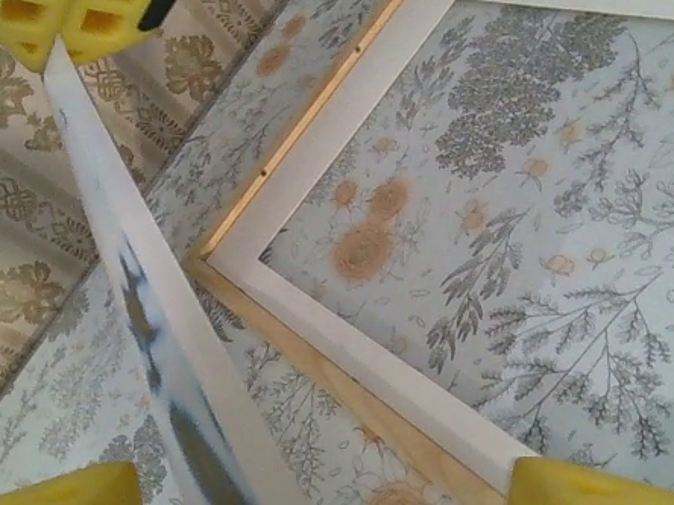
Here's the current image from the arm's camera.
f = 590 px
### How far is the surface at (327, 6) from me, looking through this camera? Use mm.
Around 570 mm.

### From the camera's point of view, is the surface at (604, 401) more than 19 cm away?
Yes.

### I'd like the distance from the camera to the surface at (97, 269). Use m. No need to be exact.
Around 0.56 m.

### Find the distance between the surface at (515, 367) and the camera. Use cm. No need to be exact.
Around 31 cm.

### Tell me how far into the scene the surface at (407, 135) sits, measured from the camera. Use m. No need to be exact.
Around 0.43 m.

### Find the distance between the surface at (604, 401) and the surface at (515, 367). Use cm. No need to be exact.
Around 5 cm.

